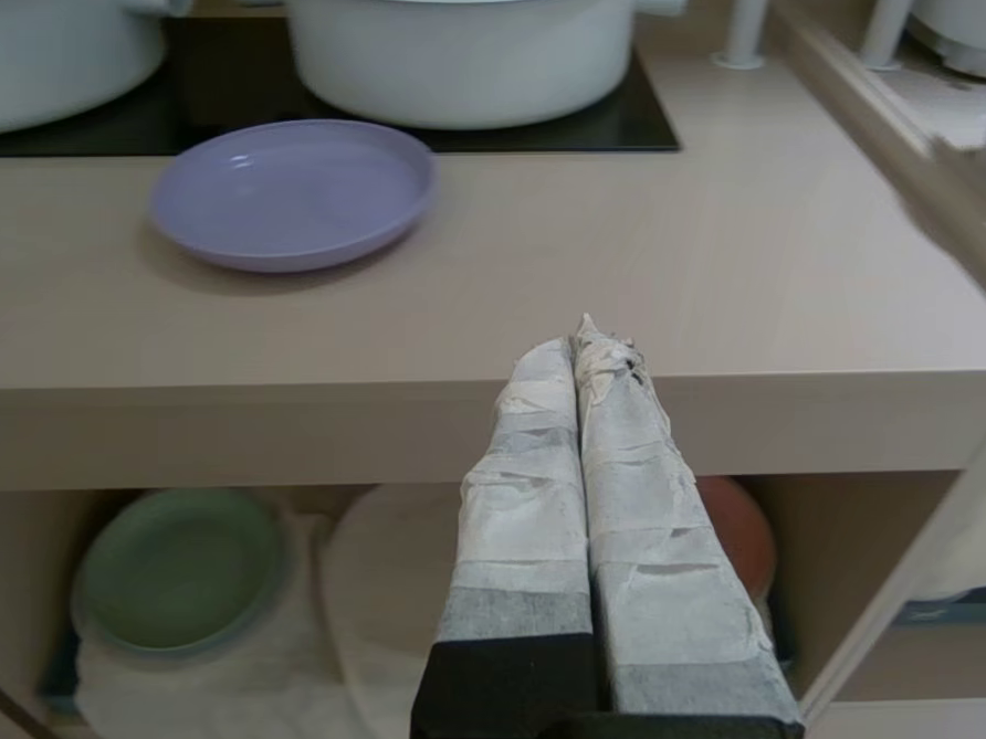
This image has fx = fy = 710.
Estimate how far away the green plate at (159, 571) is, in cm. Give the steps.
Real size ≈ 21.1 cm
Edge pixels: (80, 571), (286, 571)
Apparent size = 286 - 80 = 206 px
Depth = focal length * real size / apparent size = 710 * 21.1 / 206 = 72.7 cm
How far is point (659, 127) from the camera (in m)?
0.606
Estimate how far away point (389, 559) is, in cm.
79.0
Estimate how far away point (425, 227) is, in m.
0.493
